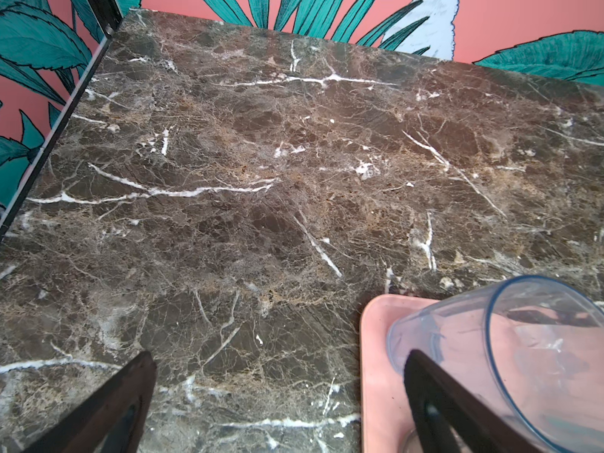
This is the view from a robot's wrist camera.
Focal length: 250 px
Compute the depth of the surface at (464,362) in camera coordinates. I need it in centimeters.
16.0 cm.
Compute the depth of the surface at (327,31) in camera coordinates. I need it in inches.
17.3 in.
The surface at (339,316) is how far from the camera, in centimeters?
27.9 cm.
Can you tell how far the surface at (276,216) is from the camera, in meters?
0.306 m.
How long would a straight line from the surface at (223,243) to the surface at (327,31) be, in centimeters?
39.2 cm.
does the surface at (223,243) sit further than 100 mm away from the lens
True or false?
True.
